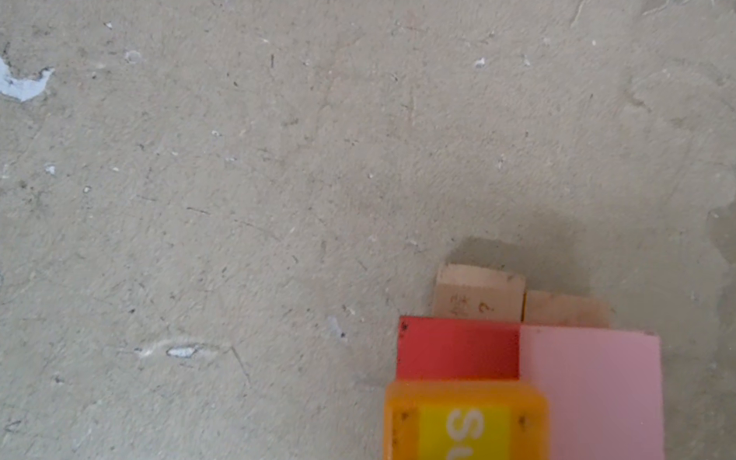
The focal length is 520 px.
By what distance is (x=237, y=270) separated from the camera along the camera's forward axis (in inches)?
6.47

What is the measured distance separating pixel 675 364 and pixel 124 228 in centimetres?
17.0

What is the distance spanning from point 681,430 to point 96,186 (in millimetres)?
188

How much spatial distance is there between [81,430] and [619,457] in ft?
0.464

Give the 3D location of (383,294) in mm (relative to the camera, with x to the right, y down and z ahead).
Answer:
(6, 18, 160)

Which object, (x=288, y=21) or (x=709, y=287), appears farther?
(x=288, y=21)

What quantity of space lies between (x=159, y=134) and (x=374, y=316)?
0.084 m

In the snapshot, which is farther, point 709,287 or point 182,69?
point 182,69

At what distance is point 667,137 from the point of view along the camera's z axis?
16.0 cm

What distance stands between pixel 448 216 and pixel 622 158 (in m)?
0.060

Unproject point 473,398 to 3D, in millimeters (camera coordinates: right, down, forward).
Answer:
(19, 27, 89)

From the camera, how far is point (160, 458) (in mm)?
158

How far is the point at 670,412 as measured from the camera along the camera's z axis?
5.82 inches

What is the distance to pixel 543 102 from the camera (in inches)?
6.48

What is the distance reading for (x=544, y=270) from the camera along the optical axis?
15.7 centimetres

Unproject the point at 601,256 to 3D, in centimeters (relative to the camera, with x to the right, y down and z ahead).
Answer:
(7.4, 0.8, 15.6)

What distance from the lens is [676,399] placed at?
148 millimetres

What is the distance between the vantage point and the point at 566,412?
109 mm

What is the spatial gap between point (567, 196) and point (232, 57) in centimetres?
11.4

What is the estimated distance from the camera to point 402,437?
89 mm
